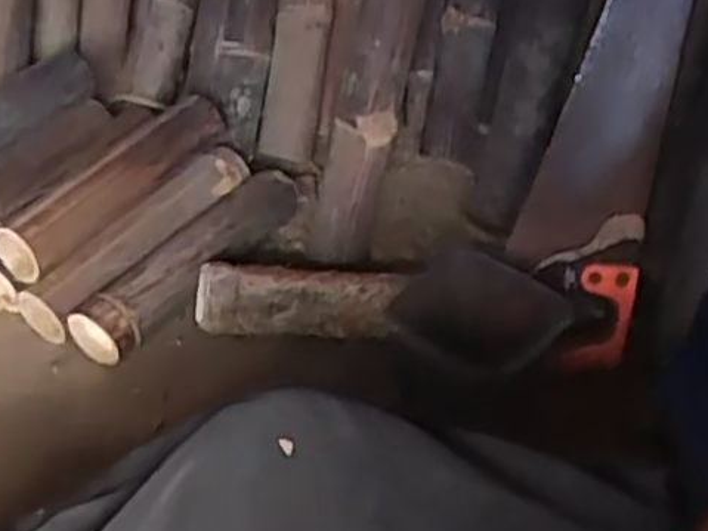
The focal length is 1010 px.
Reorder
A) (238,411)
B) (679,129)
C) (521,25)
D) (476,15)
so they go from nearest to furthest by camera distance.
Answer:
1. (238,411)
2. (679,129)
3. (521,25)
4. (476,15)

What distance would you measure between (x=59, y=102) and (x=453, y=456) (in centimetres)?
70.2

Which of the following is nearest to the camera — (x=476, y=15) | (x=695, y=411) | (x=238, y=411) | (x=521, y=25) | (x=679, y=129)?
(x=695, y=411)

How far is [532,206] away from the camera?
83.0cm

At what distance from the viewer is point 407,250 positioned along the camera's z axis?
1.009 metres

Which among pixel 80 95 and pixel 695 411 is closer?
pixel 695 411

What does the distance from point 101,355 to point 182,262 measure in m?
0.112

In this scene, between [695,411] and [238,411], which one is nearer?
[695,411]

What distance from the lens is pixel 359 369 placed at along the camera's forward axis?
86.8 centimetres

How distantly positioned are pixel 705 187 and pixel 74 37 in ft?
2.483

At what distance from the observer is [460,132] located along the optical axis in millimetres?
1080

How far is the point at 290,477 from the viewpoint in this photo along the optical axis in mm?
514

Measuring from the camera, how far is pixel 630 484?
50.8 cm

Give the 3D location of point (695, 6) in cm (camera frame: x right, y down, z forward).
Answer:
(26.9, -20.4, 80.7)

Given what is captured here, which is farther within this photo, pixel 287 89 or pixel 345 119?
pixel 287 89

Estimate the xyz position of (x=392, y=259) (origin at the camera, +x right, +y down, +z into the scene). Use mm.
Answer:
(38, -6, 994)

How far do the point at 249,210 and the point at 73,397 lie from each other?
0.249m

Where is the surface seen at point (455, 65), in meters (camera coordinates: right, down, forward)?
(0.107, -0.210, 1.071)

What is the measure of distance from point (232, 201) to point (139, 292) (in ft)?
0.494

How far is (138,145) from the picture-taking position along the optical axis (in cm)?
97.0

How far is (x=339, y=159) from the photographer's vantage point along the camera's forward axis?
91.9 centimetres

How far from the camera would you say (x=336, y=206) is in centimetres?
92.5

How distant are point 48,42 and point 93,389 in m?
0.499
